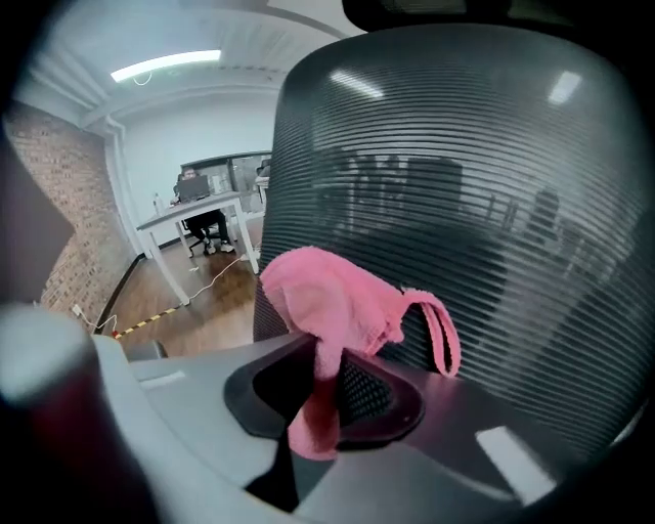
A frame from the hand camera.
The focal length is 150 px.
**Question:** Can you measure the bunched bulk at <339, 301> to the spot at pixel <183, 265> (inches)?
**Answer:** Around 94.4 inches

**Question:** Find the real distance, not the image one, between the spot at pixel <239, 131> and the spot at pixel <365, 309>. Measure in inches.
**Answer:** Around 141.3 inches

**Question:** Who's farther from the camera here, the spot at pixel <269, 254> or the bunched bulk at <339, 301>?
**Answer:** The spot at pixel <269, 254>

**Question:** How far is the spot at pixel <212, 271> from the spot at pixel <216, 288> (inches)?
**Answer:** Around 13.5 inches

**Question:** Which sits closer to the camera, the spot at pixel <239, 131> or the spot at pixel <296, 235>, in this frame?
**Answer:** The spot at pixel <296, 235>

